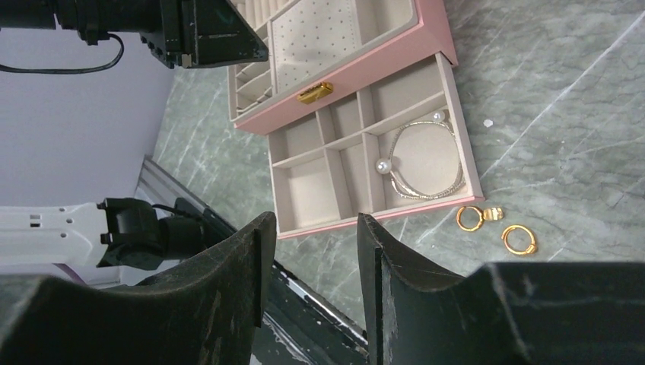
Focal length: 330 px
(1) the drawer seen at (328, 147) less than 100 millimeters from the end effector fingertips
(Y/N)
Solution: N
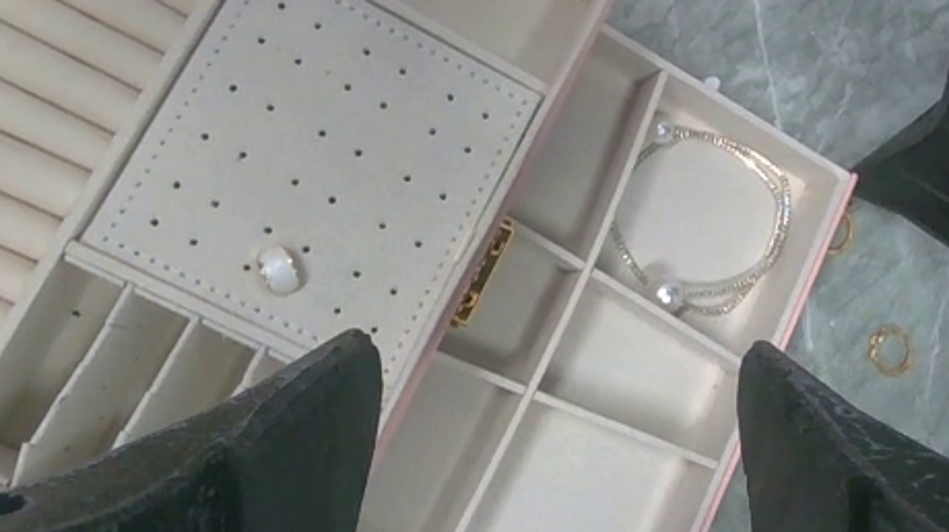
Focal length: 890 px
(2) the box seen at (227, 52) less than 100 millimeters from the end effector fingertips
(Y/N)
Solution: N
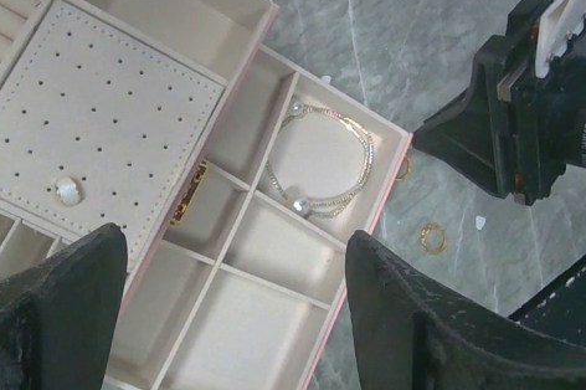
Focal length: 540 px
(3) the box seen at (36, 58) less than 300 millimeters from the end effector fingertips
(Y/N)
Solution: Y
